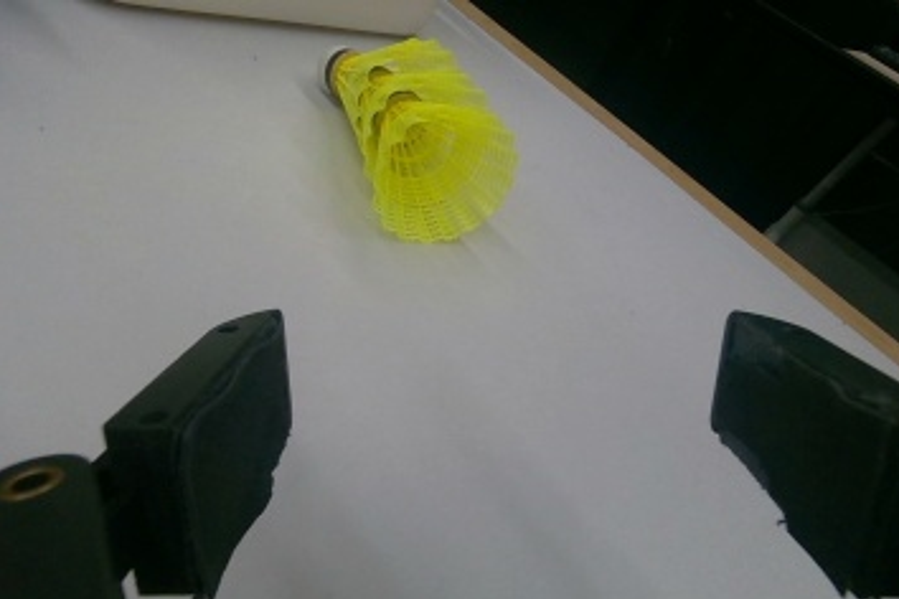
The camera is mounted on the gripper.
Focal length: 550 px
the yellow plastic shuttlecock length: 9.3 centimeters
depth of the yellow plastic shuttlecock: 25.6 centimeters
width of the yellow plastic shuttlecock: 5.7 centimeters
